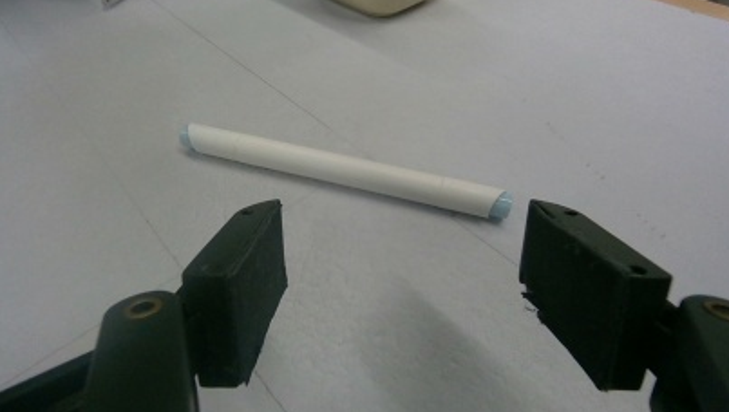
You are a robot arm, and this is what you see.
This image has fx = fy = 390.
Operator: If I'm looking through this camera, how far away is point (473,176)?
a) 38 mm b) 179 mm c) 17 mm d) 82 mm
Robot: b
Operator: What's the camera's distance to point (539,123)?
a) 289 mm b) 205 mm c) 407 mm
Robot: b
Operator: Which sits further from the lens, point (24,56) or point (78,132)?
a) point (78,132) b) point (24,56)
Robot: b
